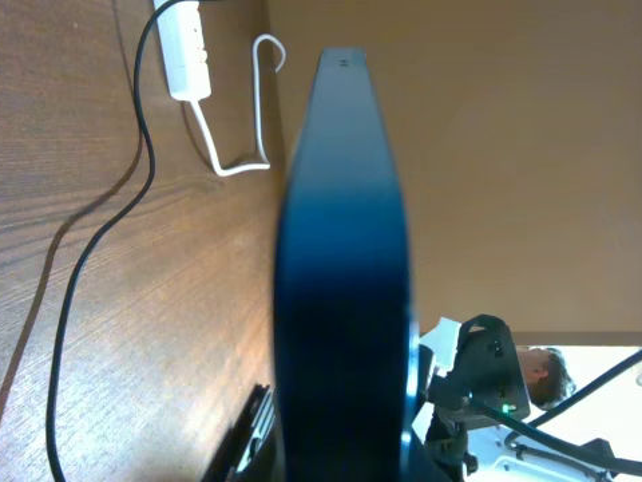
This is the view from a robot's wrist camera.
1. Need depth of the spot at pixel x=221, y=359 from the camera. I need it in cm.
55.9 cm
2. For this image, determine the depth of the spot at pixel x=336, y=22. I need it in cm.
84.9 cm
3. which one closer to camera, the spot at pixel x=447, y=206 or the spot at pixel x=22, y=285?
the spot at pixel x=22, y=285
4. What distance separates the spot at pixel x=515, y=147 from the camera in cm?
82.4 cm
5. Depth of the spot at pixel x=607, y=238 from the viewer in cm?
82.6 cm
